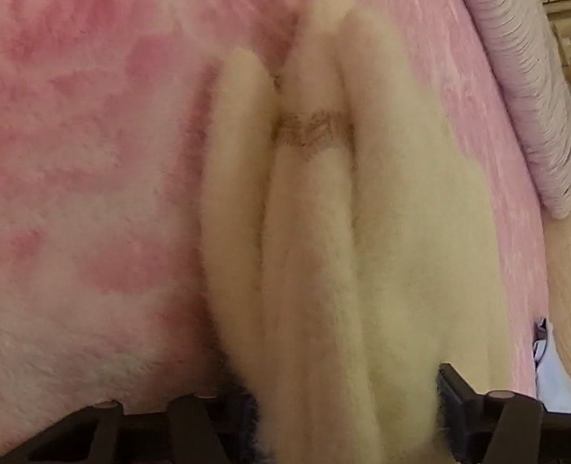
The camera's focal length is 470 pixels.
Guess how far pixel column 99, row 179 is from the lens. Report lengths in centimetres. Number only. 10.8
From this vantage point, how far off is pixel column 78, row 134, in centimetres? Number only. 10.4
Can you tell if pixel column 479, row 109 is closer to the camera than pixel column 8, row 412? nope
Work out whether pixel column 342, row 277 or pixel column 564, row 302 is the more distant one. pixel column 564, row 302
